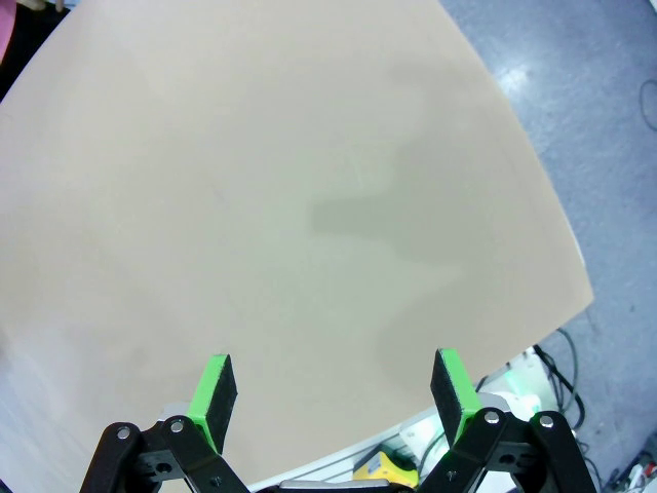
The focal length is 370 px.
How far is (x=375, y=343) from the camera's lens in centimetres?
35.3

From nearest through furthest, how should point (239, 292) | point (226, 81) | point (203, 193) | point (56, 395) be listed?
point (226, 81) → point (203, 193) → point (239, 292) → point (56, 395)

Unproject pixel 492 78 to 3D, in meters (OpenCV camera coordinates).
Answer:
(0.144, -0.155, 0.282)

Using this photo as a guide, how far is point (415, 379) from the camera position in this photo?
14.21 inches

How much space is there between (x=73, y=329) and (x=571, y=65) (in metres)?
1.58

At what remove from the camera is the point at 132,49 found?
292 millimetres

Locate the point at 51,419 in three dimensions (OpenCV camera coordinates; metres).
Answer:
(-0.430, 0.256, 0.422)

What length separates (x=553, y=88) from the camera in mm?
1067

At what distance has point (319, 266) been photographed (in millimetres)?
336

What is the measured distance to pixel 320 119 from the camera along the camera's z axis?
0.998 ft

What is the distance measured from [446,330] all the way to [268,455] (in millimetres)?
255

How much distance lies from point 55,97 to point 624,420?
7.847 ft

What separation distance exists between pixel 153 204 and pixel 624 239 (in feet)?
5.22

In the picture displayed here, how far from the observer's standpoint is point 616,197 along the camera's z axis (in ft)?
3.70

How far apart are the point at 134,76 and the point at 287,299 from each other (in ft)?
0.87

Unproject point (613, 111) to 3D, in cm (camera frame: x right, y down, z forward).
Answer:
(109.1, -54.8, 105.2)

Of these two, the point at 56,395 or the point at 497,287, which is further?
the point at 56,395

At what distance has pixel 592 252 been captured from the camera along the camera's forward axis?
1186mm

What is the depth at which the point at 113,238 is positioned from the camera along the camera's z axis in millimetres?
341

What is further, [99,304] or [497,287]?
[99,304]

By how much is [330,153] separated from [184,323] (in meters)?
0.22

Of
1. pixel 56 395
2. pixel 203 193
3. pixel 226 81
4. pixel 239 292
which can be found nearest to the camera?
pixel 226 81
